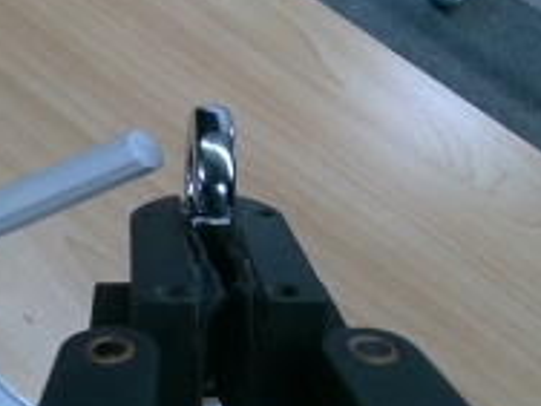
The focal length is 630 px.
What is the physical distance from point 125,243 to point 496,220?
19.3 cm

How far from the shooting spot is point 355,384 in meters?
0.07

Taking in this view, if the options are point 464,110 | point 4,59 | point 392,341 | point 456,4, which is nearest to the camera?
point 392,341

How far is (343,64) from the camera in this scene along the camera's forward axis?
35.8 centimetres

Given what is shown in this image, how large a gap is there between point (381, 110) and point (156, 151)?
0.875 feet

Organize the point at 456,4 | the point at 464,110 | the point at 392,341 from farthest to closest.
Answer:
the point at 456,4, the point at 464,110, the point at 392,341

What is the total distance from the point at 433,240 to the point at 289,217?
0.07 meters

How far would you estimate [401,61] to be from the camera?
375 millimetres

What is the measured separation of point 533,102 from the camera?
1393mm

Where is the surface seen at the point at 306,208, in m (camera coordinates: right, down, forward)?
(0.015, 0.003, 0.305)

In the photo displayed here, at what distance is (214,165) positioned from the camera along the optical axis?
0.317ft

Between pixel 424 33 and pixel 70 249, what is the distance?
1.24 meters

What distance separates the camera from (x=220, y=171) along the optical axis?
97mm

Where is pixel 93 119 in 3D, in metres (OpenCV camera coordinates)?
(-0.083, -0.039, 0.283)

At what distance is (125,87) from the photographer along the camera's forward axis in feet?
0.98

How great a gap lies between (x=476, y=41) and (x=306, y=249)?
124.6 cm

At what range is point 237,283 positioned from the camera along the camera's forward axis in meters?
0.09

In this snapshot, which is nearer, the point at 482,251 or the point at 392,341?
the point at 392,341

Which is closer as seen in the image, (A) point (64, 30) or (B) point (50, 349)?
(B) point (50, 349)

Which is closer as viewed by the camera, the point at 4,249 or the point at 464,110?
the point at 4,249

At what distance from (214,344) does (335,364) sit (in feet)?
0.09

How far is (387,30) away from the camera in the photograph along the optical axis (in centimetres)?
133.9

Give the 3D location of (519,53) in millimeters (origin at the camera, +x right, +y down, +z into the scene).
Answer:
(512, -316, 1449)
